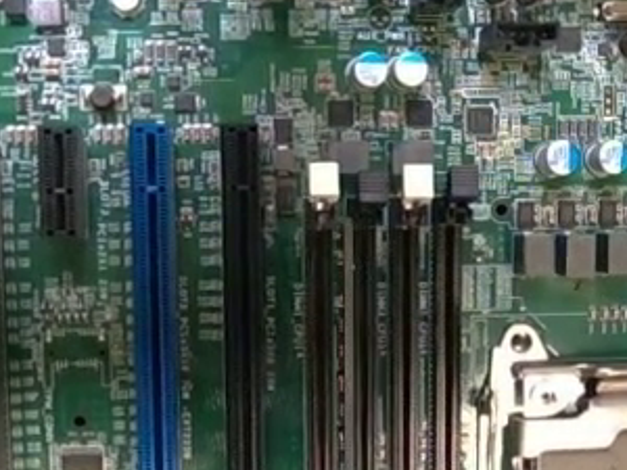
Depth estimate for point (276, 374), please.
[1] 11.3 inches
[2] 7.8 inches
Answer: 2
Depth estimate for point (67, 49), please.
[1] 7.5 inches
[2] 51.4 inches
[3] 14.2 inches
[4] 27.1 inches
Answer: 1
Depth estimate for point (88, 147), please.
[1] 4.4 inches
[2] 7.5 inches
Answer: 2
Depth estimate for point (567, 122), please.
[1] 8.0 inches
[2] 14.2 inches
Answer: 1
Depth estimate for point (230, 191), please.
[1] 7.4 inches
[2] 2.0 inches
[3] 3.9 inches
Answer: 1
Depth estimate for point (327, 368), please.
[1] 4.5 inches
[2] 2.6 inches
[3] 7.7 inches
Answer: 3
